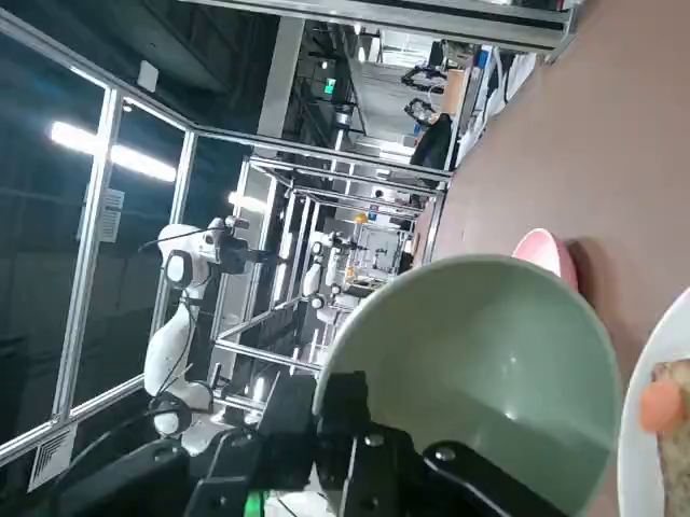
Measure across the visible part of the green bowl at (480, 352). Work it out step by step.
Actual size: about 9.8 cm
Opposite edges: (355, 311), (618, 417)
Apparent size = sqrt((618 - 355)^2 + (417 - 311)^2) = 284 px
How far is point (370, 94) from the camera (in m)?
5.24
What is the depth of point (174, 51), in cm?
339.7
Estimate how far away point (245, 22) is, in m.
4.25
